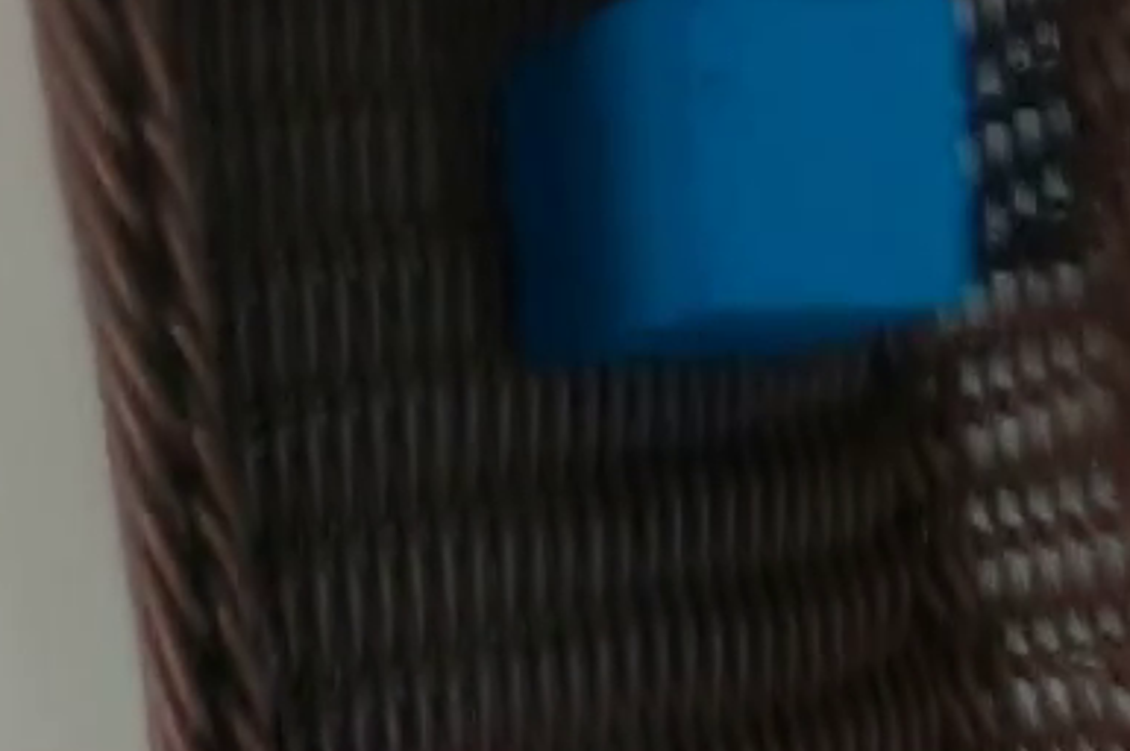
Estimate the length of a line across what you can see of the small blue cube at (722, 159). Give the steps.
Actual size ≈ 7.2 cm
Edge pixels: (505, 171), (959, 148)
Apparent size = √((959 - 505)² + (171 - 148)²) = 455 px
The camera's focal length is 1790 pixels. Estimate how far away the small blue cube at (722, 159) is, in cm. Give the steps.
Depth = focal length × actual size / apparent size = 1790 × 7.2 / 455 = 28.3 cm
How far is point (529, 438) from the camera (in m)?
0.31
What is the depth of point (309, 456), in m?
0.29
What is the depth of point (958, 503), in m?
0.33
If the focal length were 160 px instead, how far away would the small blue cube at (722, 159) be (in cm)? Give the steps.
Depth = focal length × actual size / apparent size = 160 × 7.2 / 455 = 2.5 cm
